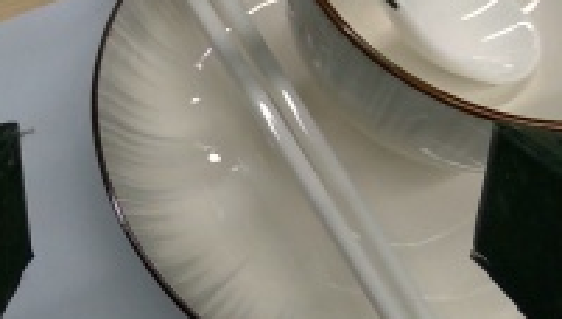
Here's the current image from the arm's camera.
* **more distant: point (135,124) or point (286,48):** point (286,48)
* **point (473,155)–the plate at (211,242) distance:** 7.7 cm
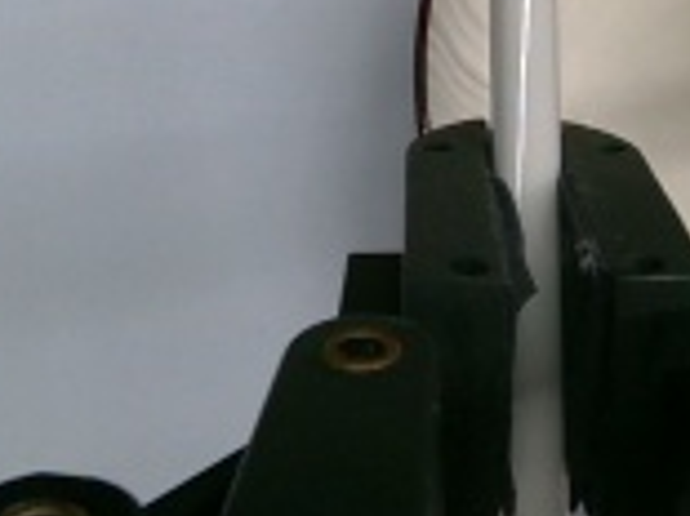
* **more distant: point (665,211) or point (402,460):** point (665,211)
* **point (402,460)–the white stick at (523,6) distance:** 5.8 cm
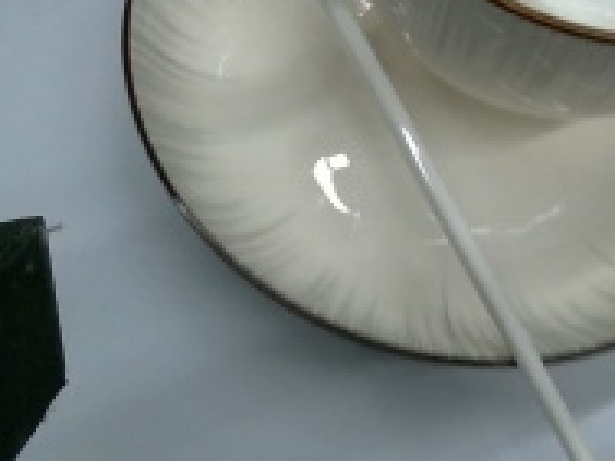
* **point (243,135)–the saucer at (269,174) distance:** 1.4 cm
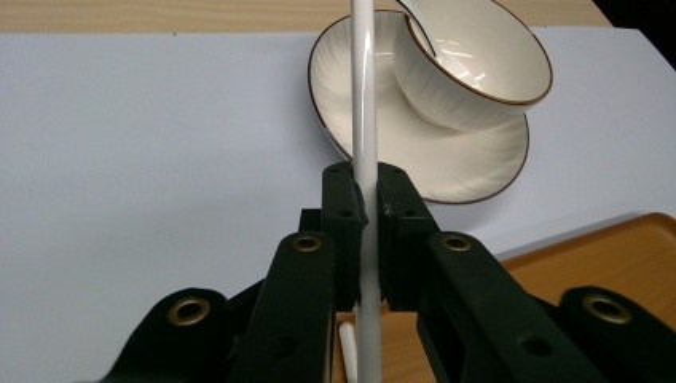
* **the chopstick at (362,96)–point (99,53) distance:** 22.4 cm
